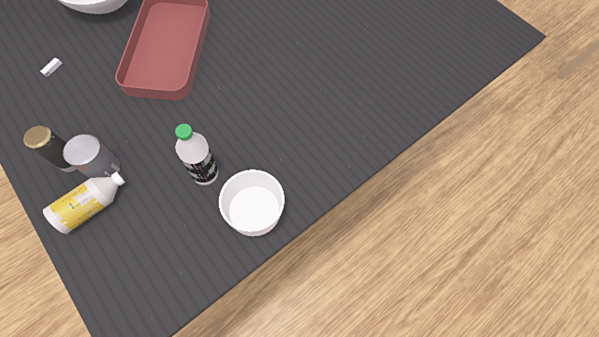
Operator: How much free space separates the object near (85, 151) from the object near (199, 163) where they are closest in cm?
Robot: roughly 17 cm
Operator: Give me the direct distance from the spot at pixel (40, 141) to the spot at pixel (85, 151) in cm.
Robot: roughly 8 cm
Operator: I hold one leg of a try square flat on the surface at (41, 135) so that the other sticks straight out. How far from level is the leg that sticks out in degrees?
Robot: roughly 88 degrees
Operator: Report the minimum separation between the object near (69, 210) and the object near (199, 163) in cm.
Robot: roughly 14 cm
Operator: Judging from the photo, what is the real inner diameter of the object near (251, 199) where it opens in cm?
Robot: roughly 13 cm
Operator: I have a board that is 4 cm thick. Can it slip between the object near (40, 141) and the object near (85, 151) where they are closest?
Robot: no
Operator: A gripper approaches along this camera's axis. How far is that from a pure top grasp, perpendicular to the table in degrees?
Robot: roughly 24 degrees
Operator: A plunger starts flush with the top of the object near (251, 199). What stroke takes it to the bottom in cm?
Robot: roughly 7 cm
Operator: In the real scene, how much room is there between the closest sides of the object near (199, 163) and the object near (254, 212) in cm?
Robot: roughly 5 cm
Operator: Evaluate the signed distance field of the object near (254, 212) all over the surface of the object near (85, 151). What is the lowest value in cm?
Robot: roughly 27 cm
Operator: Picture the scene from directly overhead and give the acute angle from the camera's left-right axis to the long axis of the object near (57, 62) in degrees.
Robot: roughly 63 degrees
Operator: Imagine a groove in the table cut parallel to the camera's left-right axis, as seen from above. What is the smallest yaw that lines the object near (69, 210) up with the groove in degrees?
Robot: roughly 42 degrees
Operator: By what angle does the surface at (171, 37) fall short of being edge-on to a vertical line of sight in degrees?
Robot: roughly 90 degrees
